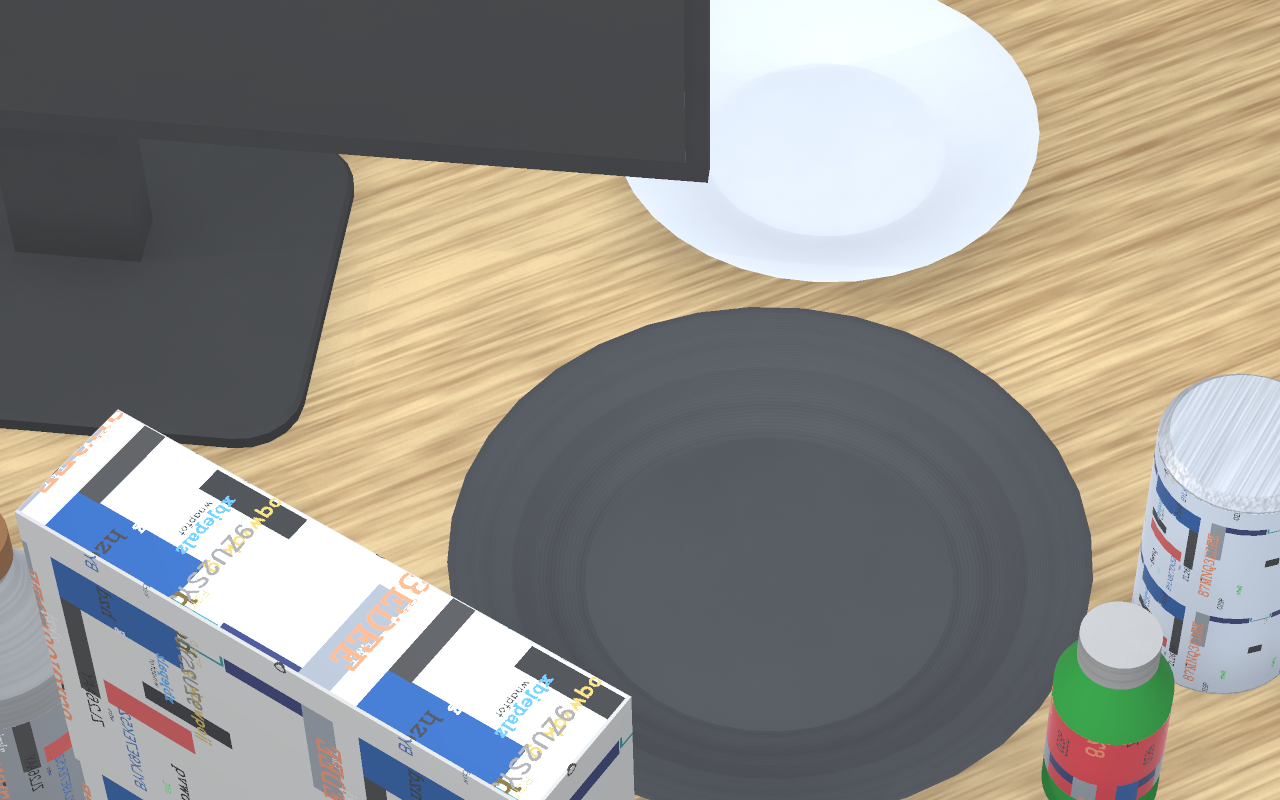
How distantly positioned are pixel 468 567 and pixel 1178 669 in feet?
0.915

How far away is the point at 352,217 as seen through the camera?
153.8cm

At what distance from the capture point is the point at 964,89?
1568 millimetres

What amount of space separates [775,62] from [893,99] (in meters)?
0.057

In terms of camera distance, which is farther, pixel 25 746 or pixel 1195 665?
pixel 1195 665

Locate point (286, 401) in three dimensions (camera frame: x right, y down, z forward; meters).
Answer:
(-0.146, 0.001, 1.459)

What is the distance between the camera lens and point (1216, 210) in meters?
1.533

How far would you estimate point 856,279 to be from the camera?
1.485m

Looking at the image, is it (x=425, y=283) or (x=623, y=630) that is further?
(x=425, y=283)

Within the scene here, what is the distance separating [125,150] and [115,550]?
43.1 cm

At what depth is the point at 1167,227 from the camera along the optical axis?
152.7 cm

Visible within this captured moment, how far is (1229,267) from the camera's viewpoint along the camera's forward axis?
1512mm

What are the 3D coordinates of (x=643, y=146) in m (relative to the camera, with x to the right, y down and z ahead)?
(0.001, -0.101, 1.403)

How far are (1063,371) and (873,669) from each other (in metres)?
0.177

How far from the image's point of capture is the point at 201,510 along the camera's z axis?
107.6 centimetres

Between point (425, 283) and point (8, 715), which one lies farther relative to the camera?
point (425, 283)

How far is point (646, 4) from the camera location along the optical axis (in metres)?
1.343

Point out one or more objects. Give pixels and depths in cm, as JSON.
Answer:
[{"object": "bottle", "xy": [1109, 709], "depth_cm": 127.8}]
